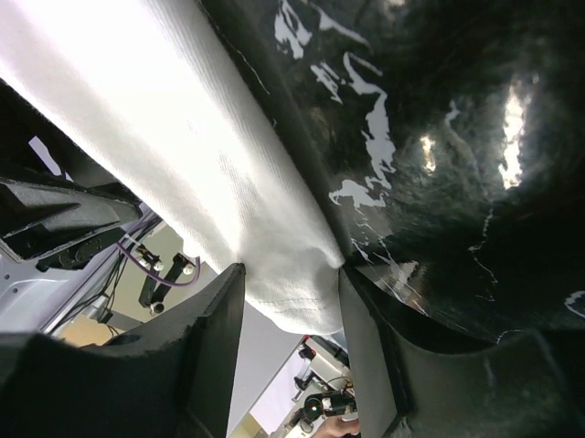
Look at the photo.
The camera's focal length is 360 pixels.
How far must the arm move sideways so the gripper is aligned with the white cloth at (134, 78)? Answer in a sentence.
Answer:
The left/right displacement of the white cloth at (134, 78) relative to the tool tip is 4.0 cm left.
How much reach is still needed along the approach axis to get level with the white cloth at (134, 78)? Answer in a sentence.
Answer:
Depth-wise, along the approach, the white cloth at (134, 78) lies in front of the fingers by 0.7 cm.
